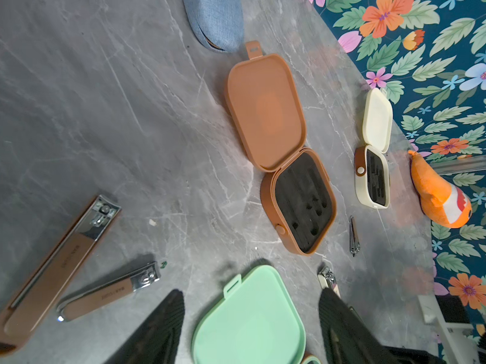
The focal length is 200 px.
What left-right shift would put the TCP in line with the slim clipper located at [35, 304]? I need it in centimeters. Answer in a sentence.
Compared with the fingertips, the slim clipper located at [35, 304] sits off to the side by 12.3 centimeters left.

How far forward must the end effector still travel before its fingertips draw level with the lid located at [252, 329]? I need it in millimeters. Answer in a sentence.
Depth-wise, along the approach, the lid located at [252, 329] lies in front of the fingers by 57 millimeters.

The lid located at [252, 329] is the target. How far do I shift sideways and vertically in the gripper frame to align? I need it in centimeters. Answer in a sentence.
The in-plane displacement from the gripper axis to the lid located at [252, 329] amounts to 0.4 centimeters left and 12.4 centimeters down.

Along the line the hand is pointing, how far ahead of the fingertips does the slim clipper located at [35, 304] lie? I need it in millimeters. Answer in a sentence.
To be level with the slim clipper located at [35, 304], the gripper must still advance 10 millimeters.

